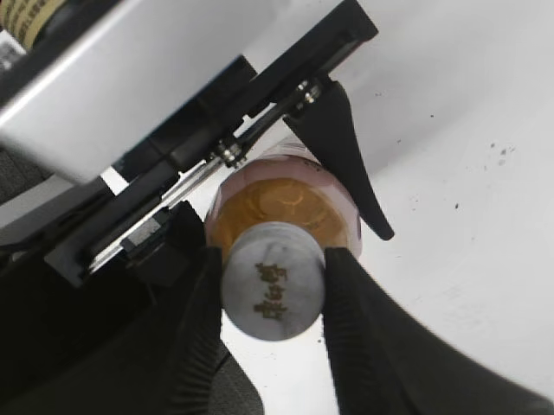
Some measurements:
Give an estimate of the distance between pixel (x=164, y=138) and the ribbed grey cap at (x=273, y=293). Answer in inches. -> 2.5 in
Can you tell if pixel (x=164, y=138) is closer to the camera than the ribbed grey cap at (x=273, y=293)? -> no
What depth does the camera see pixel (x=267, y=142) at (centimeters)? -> 32.3 cm
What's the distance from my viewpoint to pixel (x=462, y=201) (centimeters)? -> 32.1 cm
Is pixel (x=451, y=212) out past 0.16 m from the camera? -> yes
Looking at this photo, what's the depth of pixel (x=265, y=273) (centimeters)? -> 11.5 cm
